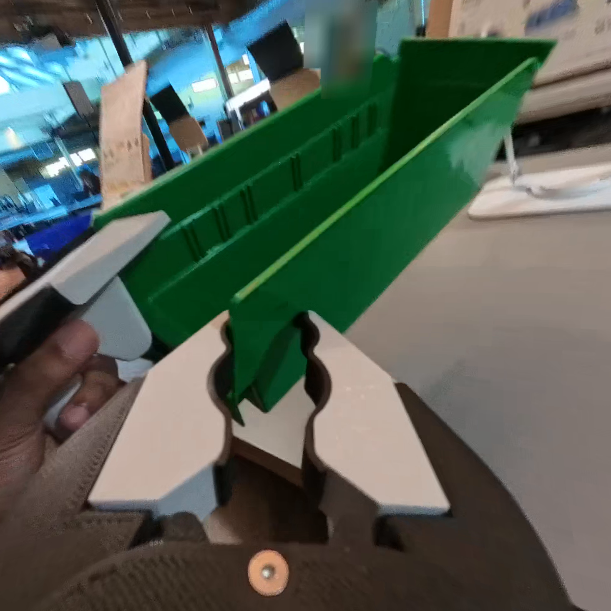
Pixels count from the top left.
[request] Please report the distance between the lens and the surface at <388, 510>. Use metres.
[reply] 0.061 m
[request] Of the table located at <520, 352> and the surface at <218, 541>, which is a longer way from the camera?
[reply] the table located at <520, 352>
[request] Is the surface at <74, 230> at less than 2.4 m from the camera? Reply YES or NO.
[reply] YES
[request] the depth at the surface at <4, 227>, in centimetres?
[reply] 448.7 cm
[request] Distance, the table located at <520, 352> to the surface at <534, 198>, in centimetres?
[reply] 34.9 cm
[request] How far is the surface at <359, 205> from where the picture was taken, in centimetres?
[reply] 14.3 cm
